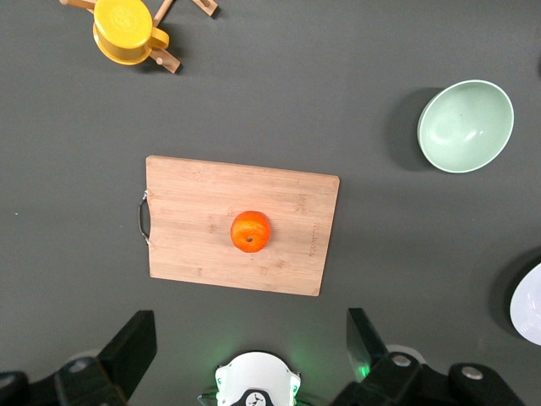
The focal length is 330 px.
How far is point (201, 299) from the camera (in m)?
0.658
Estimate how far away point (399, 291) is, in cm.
63.3
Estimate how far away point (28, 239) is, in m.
0.628
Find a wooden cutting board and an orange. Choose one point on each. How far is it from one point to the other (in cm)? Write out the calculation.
Wooden cutting board: pixel (196, 198), depth ≈ 57.7 cm
Orange: pixel (250, 227), depth ≈ 53.4 cm
Offset in the image plane ≈ 11.0 cm
Depth offset = 57.7 - 53.4 = 4.3 cm
Straight-line distance = √(offset in the image plane² + depth offset²) = √(11.0² + 4.3²) = 11.8 cm
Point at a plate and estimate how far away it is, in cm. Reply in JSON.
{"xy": [527, 296], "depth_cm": 59.6}
